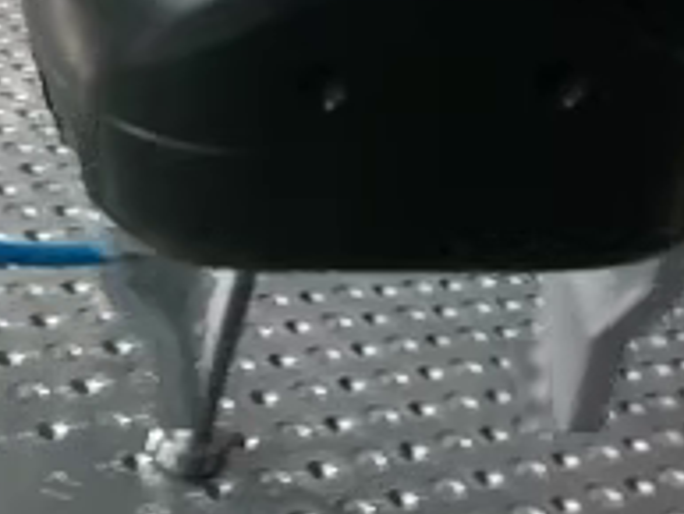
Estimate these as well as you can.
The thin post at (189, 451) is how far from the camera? Looks like 23 centimeters.
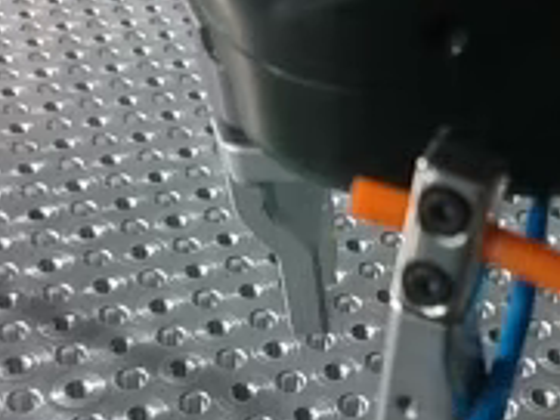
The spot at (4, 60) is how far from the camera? Looks like 43 centimeters.
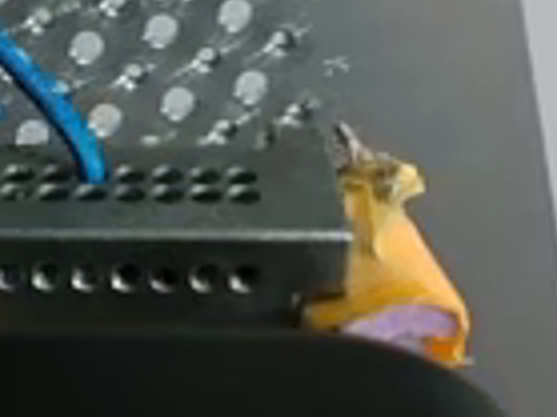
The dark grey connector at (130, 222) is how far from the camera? Looks like 12 centimeters.
